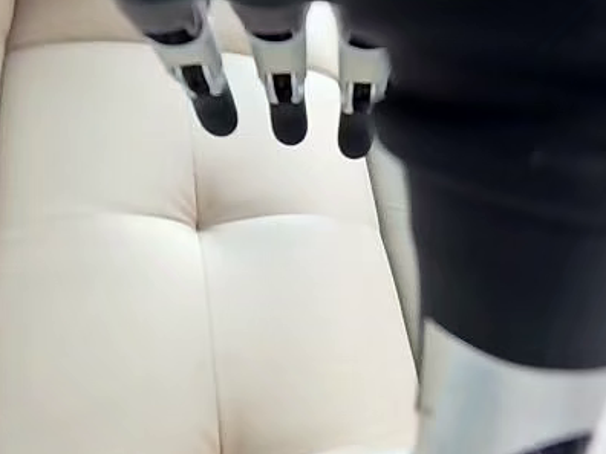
Range to the spot at (374,124) (cm)?
=> Its depth is about 6.3 cm.
What is the true 3D distance from the spot at (469,101) to the spot at (374,124) (cm)?
=> They're about 1.5 cm apart.
Tell me if the spot at (505,330) is beyond 4.6 cm from the camera. Reply YES or NO.
=> YES
The spot at (496,364) is less than 10 cm from camera, true? Reply YES or NO.
=> YES
What's the camera depth reading for the spot at (502,283) (cm)?
=> I'd estimate 5.7 cm.
